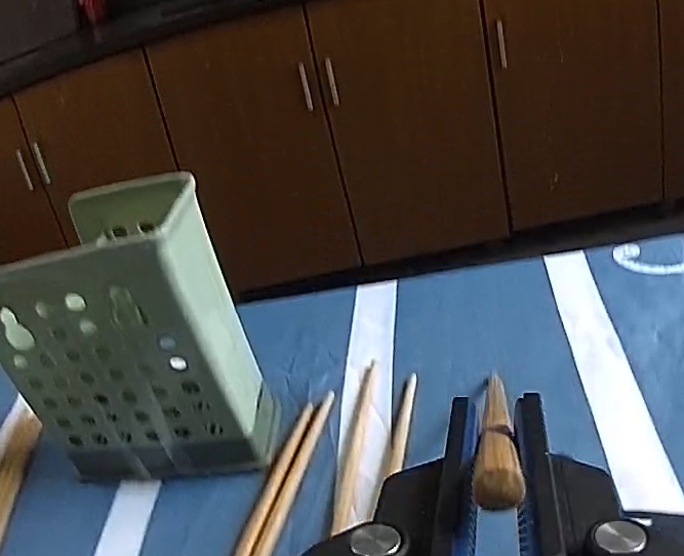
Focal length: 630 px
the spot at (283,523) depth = 11.4 inches
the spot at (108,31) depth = 58.8 inches
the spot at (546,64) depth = 51.7 inches
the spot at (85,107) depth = 54.6 inches
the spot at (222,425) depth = 12.2 inches
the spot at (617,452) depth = 10.6 inches
